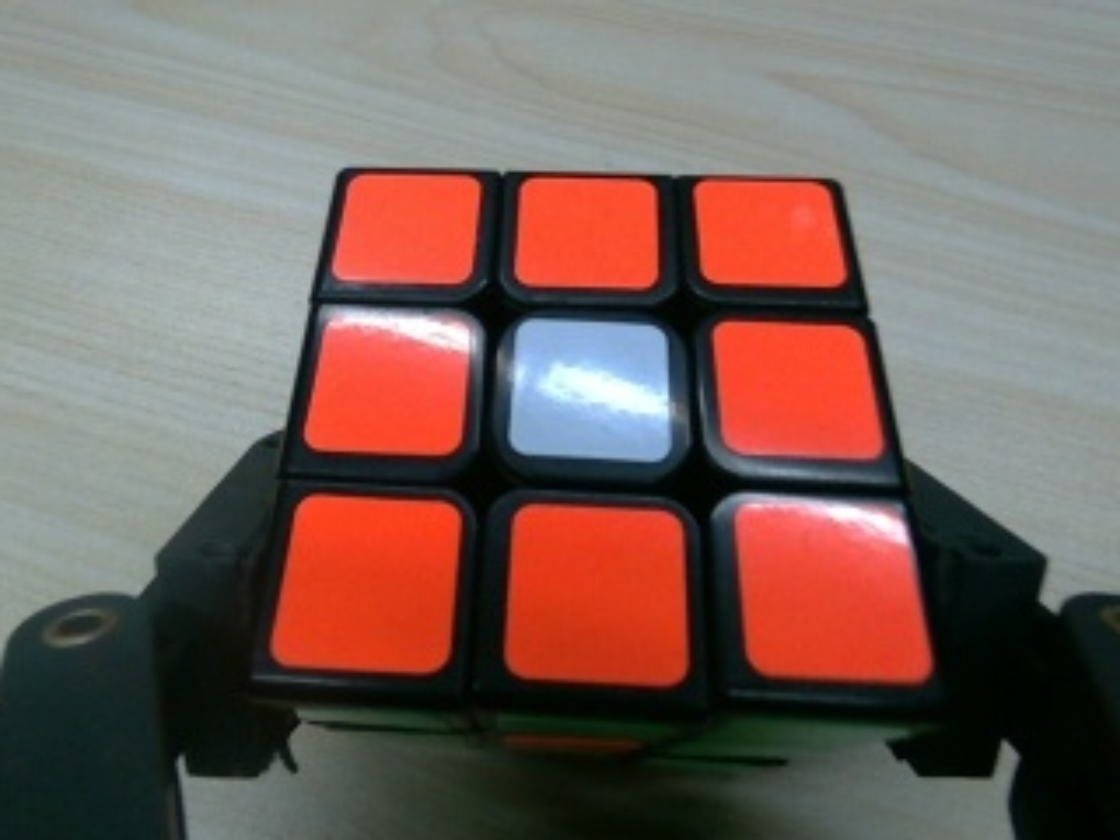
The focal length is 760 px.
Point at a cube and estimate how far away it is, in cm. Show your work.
Pixel: (589, 435)
Endpoints: (282, 461), (901, 474)
Size in the image = sqrt((901 - 282)^2 + (474 - 461)^2) = 619 px
Physical size: about 5.5 cm
Distance = focal length * physical size / size in the image = 760 * 5.5 / 619 = 6.8 cm
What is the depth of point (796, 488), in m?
0.07
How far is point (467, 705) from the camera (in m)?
0.06
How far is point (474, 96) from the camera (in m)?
0.17
